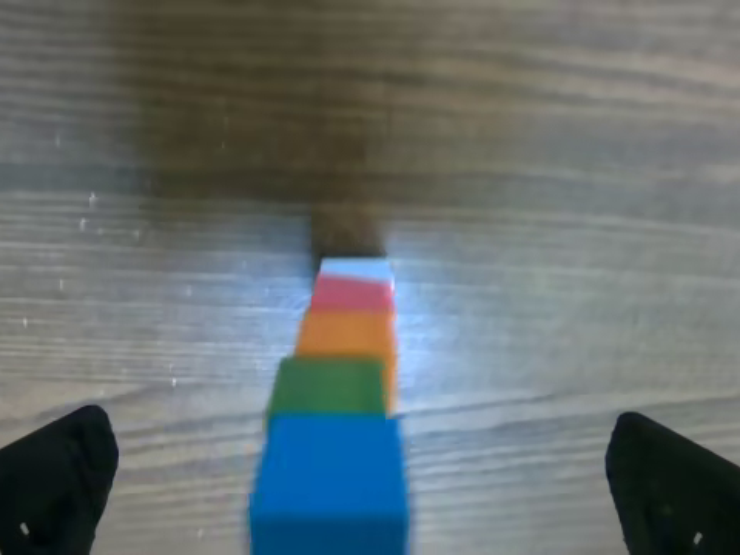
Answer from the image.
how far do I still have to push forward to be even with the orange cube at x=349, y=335 About 3.7cm along the axis.
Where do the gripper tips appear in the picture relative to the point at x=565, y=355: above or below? The gripper tips appear below the point at x=565, y=355 in the picture.
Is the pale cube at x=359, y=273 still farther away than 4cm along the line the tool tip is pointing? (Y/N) Y
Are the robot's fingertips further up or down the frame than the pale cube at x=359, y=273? The robot's fingertips are further down in the frame.
